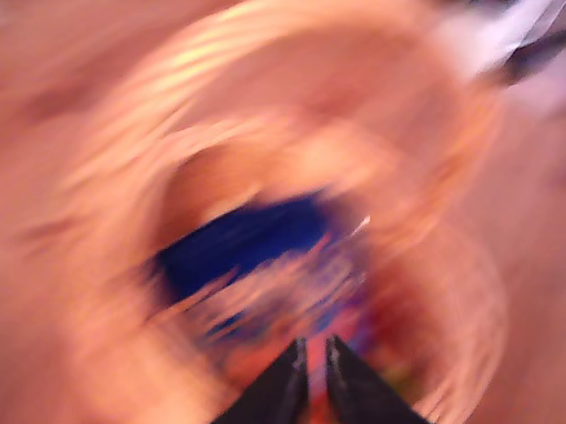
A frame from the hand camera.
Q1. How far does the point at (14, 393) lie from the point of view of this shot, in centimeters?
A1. 35.4 centimeters

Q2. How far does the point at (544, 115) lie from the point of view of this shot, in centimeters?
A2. 54.1 centimeters

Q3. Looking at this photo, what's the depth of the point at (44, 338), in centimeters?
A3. 37.6 centimeters

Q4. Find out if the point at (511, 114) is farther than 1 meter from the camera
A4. no

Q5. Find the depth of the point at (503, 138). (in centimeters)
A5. 51.8 centimeters

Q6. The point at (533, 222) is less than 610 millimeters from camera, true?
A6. yes

